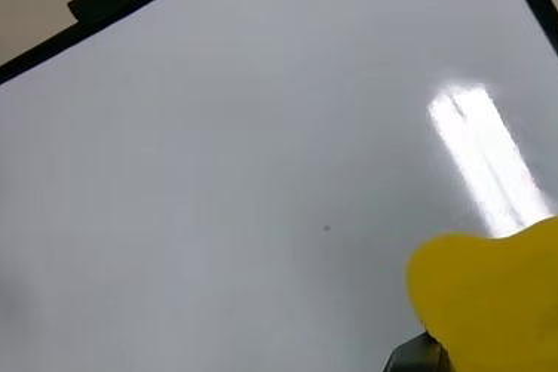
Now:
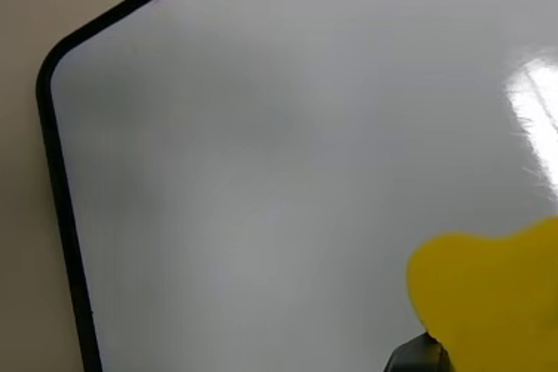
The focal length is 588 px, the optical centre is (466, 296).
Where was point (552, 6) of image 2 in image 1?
[294, 185]
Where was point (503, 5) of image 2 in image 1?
[250, 181]
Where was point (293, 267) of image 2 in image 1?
out of view
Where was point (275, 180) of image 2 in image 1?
[28, 353]
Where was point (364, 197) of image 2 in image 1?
out of view
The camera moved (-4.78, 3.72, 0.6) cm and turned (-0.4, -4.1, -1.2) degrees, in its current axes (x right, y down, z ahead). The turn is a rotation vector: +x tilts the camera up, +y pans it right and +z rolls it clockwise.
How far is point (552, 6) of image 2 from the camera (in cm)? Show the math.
Match in image 1: (294, 185)
Lens distortion: small
Without the rotation = (294, 185) rotated by (0.4, 4.1, 1.2) degrees = (341, 180)
Disparity in x = 341 − 552 = -211 px
Pixels from centre = 341 − 466 = -125 px
Depth = (focal length × move right − pixels from centre × move ahead) ÷ disparity = (588 × (-4.78) − (-125) × 0.6) ÷ (-211) = (-2810.64 − (-75)) ÷ (-211) = -2735.64 ÷ (-211) = 13.0 cm
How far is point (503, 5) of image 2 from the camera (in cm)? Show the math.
Match in image 1: (250, 181)
Lens distortion: small
Without the rotation = (250, 181) rotated by (0.4, 4.1, 1.2) degrees = (299, 175)
Disparity in x = 299 − 503 = -204 px
Pixels from centre = 299 − 466 = -167 px
Depth = (focal length × move right − pixels from centre × move ahead) ÷ disparity = (588 × (-4.78) − (-167) × 0.6) ÷ (-204) = (-2810.64 − (-100.2)) ÷ (-204) = -2710.44 ÷ (-204) = 13.3 cm
